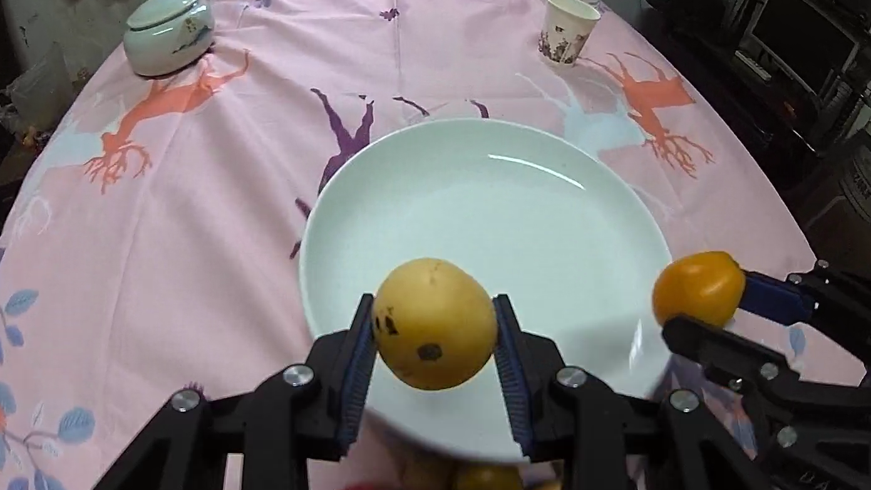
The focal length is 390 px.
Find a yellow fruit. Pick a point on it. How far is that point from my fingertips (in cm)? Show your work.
Where the fingertips would meet: pixel (432, 306), depth ≈ 13.1 cm
Yellow fruit: pixel (435, 323), depth ≈ 9.6 cm
Ahead = object depth - fingertip depth = 9.6 - 13.1 = -3.5 cm
Right of the fingertips ≈ 0.1 cm
Down from the fingertips ≈ -0.5 cm
Total distance = sqrt(ahead^2 + right^2 + down^2) = sqrt((-3.5)^2 + 0.1^2 + (-0.5)^2) = 3.5 cm
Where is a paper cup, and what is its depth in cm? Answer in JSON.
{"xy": [568, 29], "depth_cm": 40.9}
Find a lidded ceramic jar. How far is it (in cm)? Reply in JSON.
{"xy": [169, 32], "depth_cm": 35.7}
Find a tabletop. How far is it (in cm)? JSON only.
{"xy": [183, 197], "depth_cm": 27.6}
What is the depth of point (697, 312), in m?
0.119
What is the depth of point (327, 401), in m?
0.072
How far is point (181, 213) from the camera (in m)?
0.266
